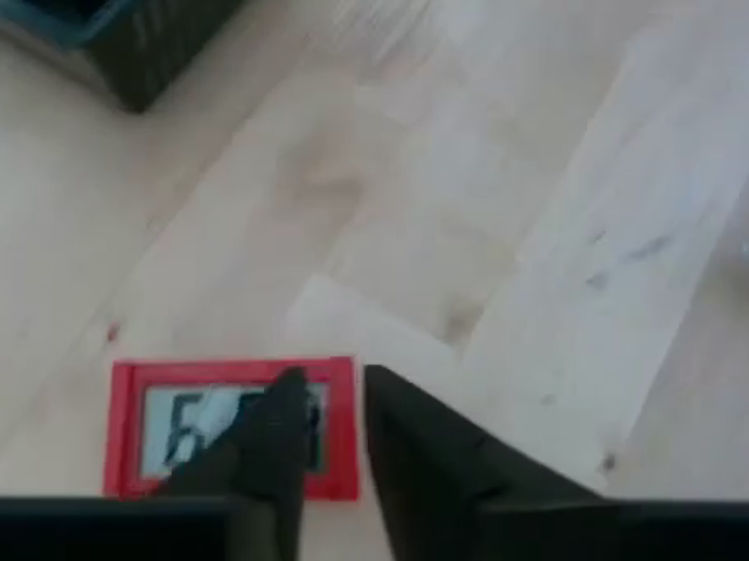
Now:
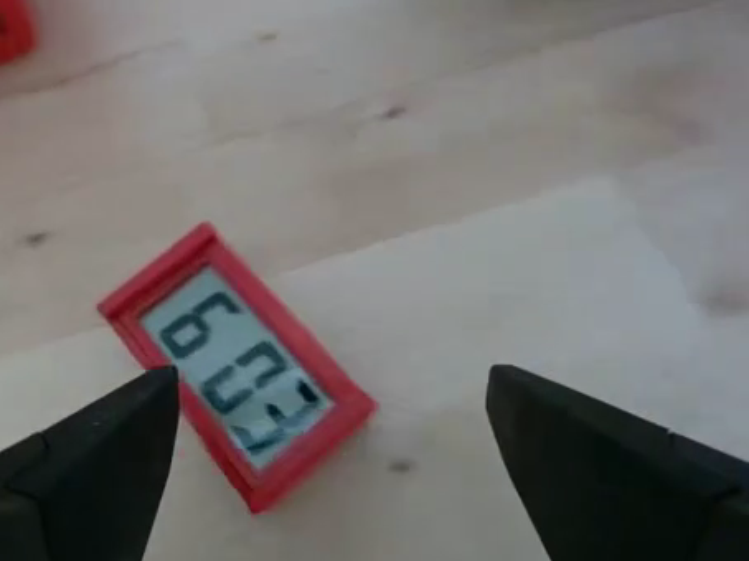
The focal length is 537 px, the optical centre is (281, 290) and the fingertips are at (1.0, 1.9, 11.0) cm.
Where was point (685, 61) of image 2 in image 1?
[306, 135]
